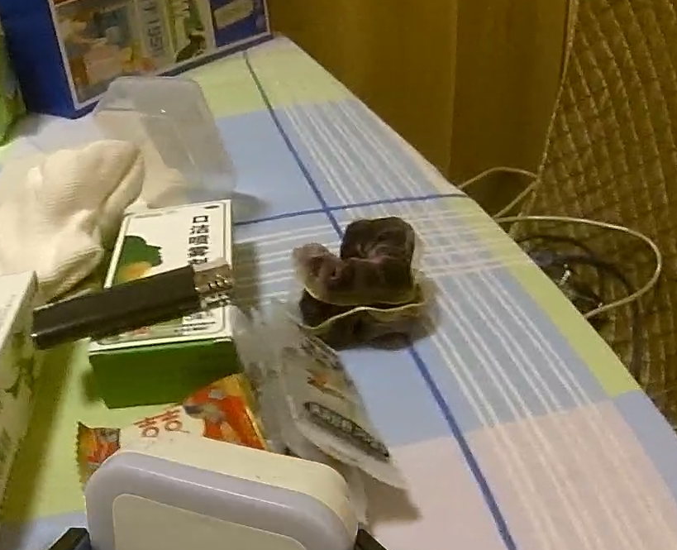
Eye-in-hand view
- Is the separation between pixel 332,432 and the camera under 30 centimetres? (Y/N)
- Y
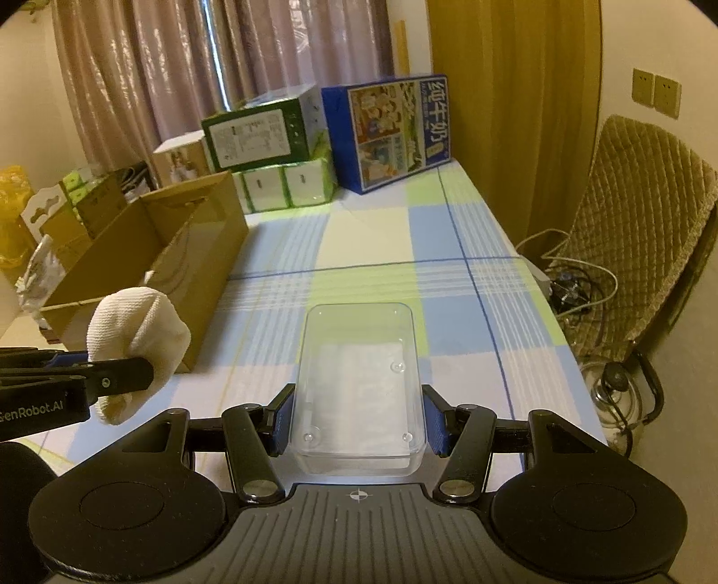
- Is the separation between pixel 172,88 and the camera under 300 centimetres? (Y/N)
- Y
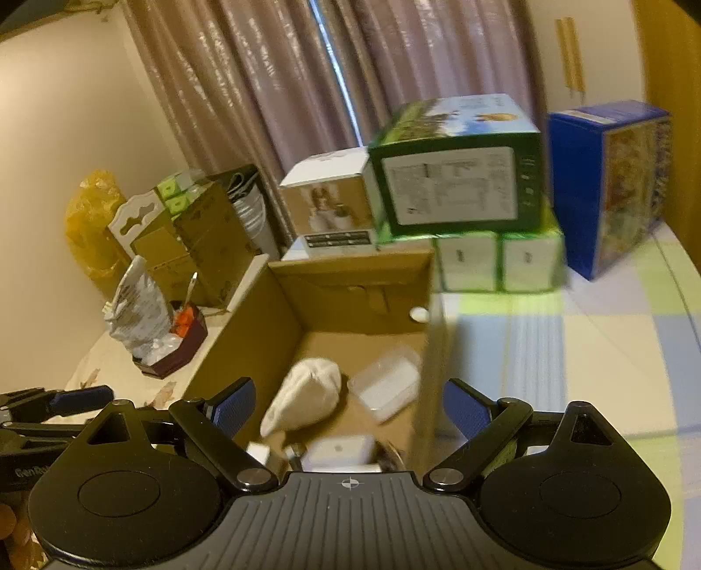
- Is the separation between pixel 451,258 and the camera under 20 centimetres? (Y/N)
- N
